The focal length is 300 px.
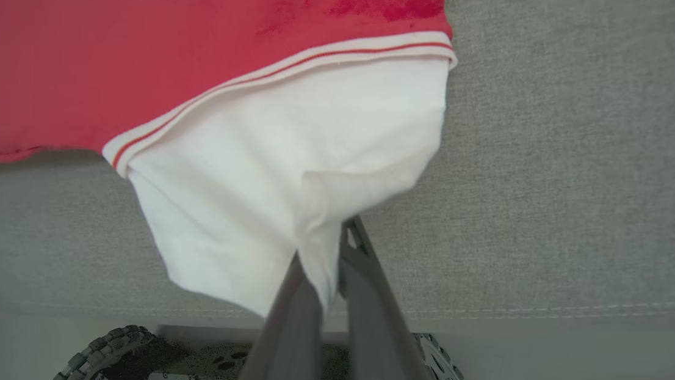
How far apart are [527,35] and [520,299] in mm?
122

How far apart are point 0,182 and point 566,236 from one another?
367 millimetres

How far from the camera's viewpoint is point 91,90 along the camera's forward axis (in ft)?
0.57

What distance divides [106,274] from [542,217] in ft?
0.85

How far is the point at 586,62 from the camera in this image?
0.13 metres

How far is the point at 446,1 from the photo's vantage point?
0.14 m

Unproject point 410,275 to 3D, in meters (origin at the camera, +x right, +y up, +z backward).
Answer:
(0.036, -0.043, -0.154)

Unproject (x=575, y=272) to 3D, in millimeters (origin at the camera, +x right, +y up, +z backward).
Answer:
(107, -37, -139)

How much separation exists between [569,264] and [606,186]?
0.04m

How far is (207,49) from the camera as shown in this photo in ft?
0.51

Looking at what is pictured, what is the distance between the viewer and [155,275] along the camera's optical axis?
0.18 meters

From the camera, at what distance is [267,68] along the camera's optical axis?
0.14 m

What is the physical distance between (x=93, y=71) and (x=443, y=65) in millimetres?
201

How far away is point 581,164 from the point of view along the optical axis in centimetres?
13.6

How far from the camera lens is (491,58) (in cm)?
14.1

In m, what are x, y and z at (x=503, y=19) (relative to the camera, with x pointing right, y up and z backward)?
(0.077, 0.079, -0.140)

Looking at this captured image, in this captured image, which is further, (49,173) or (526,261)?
(49,173)

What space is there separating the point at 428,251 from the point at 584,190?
0.07 metres

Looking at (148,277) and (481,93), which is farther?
(148,277)

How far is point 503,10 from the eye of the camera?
5.51 inches
